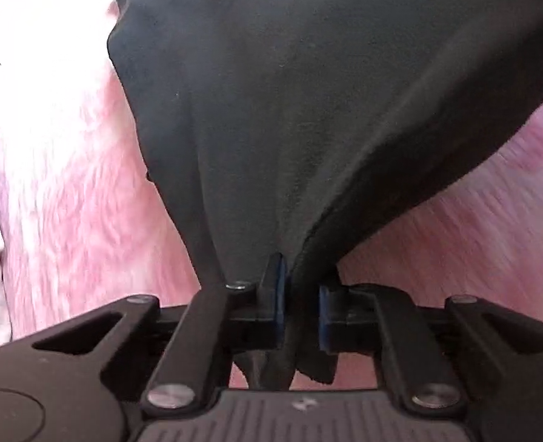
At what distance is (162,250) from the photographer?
0.294 metres

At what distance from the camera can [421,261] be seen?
19.1cm

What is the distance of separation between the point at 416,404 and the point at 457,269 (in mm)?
133

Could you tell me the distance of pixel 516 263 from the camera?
0.540 ft

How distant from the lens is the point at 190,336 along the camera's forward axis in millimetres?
83

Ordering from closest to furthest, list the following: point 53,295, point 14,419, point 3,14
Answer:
point 14,419 < point 53,295 < point 3,14

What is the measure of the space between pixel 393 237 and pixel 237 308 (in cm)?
11.7

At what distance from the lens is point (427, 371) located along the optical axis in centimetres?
6.9

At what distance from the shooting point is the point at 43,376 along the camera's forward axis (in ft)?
0.211

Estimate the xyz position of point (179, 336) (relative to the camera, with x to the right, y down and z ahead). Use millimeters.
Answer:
(-18, 22, 83)

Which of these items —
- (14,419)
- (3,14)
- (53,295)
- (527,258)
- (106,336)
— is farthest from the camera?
(3,14)

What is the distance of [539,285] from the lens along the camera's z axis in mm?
157

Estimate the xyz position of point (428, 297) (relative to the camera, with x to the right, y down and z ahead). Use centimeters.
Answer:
(6.7, 3.4, 18.7)

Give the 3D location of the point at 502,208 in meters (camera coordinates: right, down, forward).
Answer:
(0.096, -0.004, 0.171)

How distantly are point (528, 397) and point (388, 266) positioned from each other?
14.5 cm

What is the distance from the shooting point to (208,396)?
0.213ft

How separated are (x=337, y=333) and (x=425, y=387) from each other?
0.039 metres

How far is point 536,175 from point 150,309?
0.509 feet

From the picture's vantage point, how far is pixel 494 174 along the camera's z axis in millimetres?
174

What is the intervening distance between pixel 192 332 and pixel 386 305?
1.67 inches

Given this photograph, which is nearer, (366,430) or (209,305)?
(366,430)

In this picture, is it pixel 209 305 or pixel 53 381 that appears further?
pixel 209 305

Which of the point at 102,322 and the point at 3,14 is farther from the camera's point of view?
the point at 3,14
